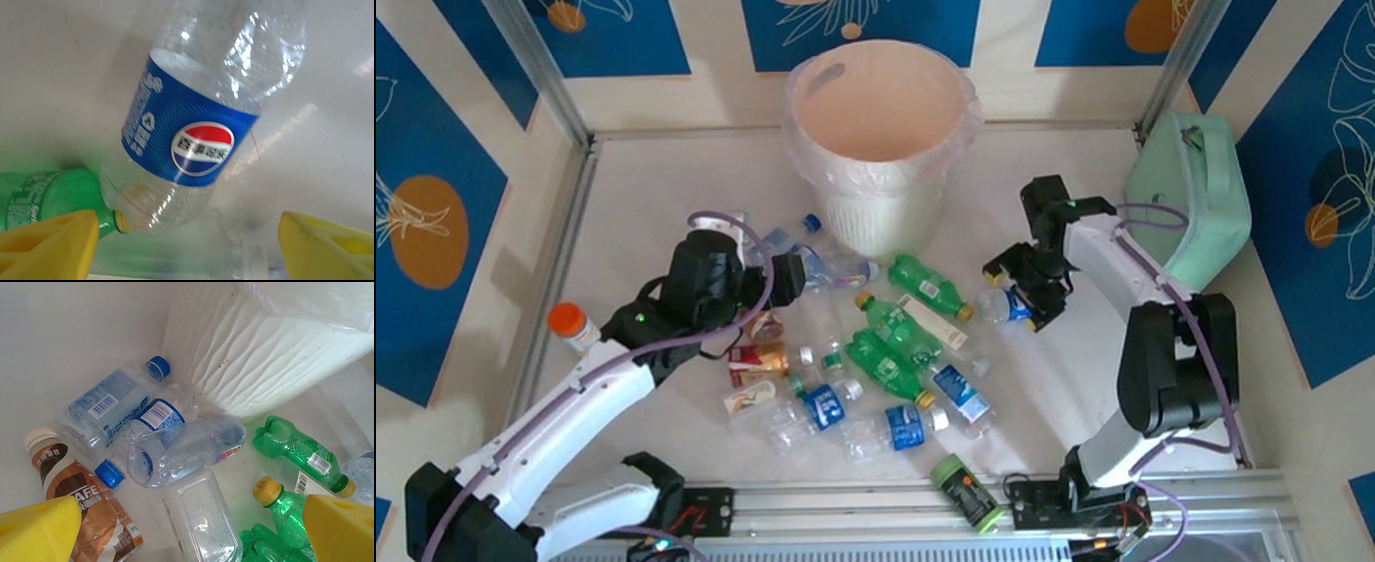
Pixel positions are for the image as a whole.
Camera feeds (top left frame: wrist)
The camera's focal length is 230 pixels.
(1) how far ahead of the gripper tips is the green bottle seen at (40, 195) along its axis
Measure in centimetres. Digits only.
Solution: 4.6
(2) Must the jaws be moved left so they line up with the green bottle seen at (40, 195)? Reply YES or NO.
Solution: YES
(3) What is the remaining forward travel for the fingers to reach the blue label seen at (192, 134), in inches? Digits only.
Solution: 0.5
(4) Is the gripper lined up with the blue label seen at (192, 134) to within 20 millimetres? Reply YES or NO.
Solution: NO
